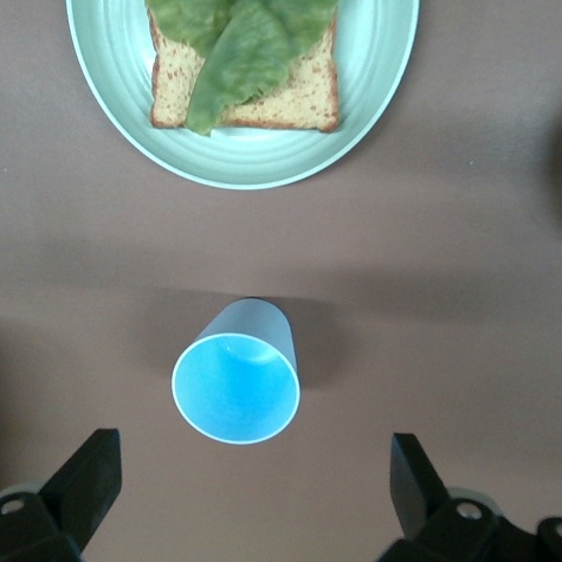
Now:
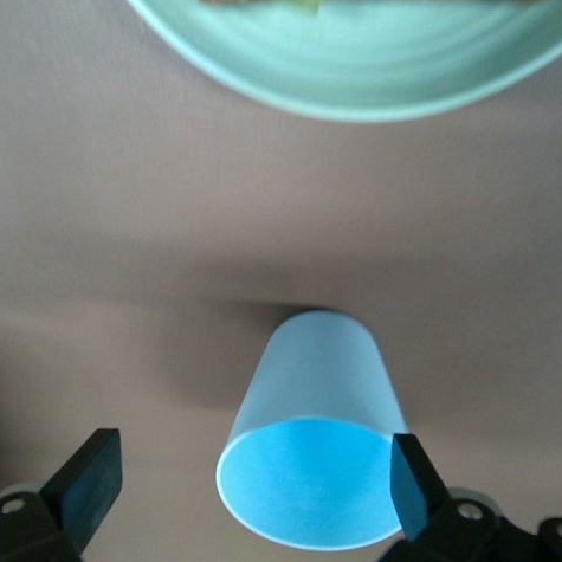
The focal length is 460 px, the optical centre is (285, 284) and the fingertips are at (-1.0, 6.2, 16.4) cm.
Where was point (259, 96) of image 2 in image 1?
[184, 175]
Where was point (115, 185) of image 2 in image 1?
[102, 225]
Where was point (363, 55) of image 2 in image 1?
[243, 155]
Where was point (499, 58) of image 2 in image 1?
[315, 158]
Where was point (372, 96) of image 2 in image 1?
[249, 176]
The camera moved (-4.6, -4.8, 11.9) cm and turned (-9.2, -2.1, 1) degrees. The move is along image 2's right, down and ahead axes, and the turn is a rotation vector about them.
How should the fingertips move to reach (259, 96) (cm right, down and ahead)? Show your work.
Match in image 1: (184, 175)
Lens distortion: small
With the camera's turn undone = (184, 175) rotated by (9.2, 2.1, -1) degrees = (194, 96)
Shift in x = 194 - 259 = -65 px
Pixels from centre = 194 - 285 = -91 px
Depth = (focal length · move right - pixels from centre · move ahead) / shift = (460 · (-4.6) - (-91) · 11.9) / (-65) = (-2116 - (-1082.9)) / (-65) = -1033.1 / (-65) = 15.9 cm
Right of the camera = (x - centre x) · depth / focal length = (259 - 285) · 15.9 / 460 = -0.9 cm
Down from the camera = (y - centre y) · depth / focal length = (96 - 284) · 15.9 / 460 = -6.5 cm
Offset = (right, down, depth) - fingertips = (-0.9, -6.5, 15.9) - (-1.0, 6.2, 16.4) = (0.1, -12.7, -0.5) cm
Would the fingertips close on that exact spot? no
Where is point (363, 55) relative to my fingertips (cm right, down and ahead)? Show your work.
Match in image 1: (243, 155)
Lens distortion: small
With the camera's turn undone = (243, 155) rotated by (9.2, 2.1, -1) degrees = (255, 72)
Shift in x = 255 - 363 = -108 px
Pixels from centre = 255 - 285 = -30 px
Depth = (focal length · move right - pixels from centre · move ahead) / shift = (460 · (-4.6) - (-30) · 11.9) / (-108) = (-2116 - (-357)) / (-108) = -1759 / (-108) = 16.3 cm
Right of the camera = (x - centre x) · depth / focal length = (363 - 285) · 16.3 / 460 = 2.8 cm
Down from the camera = (y - centre y) · depth / focal length = (55 - 284) · 16.3 / 460 = -8.1 cm
Offset = (right, down, depth) - fingertips = (2.8, -8.1, 16.3) - (-1.0, 6.2, 16.4) = (3.8, -14.3, -0.1) cm
Would the fingertips close on that exact spot? no
